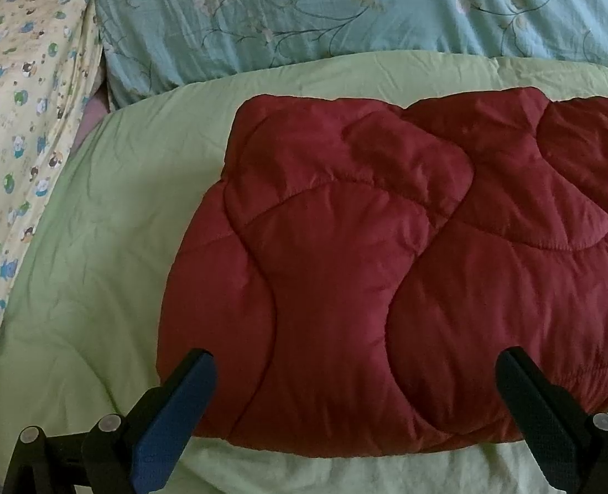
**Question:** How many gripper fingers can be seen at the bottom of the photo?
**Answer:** Two gripper fingers can be seen.

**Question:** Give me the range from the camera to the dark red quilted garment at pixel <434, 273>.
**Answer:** About 187 mm.

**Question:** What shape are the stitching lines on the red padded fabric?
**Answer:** Wavy, flowing curves

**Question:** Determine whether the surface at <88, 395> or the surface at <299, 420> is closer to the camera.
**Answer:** The surface at <299, 420>.

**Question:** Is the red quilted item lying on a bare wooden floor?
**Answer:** No, it is lying on a light green sheet.

